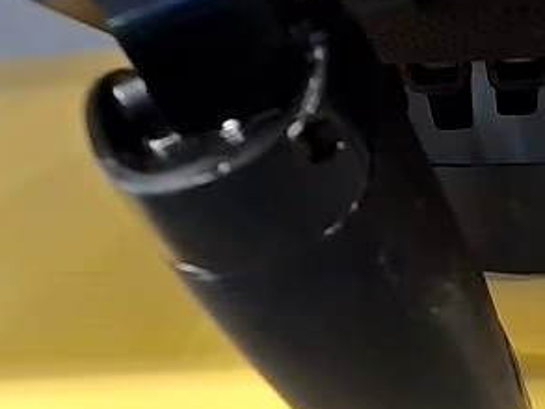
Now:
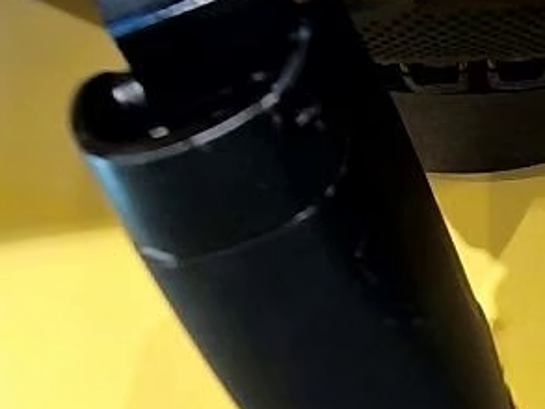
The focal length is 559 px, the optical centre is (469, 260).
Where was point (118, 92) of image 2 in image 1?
on the gripper
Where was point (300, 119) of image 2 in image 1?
on the gripper
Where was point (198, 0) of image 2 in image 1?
moved
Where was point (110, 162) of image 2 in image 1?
on the gripper
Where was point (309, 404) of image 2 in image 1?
on the gripper
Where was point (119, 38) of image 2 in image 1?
on the gripper
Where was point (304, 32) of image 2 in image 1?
on the gripper
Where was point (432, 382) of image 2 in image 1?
on the gripper
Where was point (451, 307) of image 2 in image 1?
on the gripper
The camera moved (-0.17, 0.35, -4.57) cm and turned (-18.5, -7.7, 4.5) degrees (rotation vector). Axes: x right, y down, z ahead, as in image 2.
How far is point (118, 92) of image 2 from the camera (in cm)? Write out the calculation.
Match in image 1: it moves with the camera, so can't triangulate
Depth by eye: about 5.5 cm
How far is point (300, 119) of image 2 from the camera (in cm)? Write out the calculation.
Match in image 1: it moves with the camera, so can't triangulate
Depth by eye: about 5.1 cm
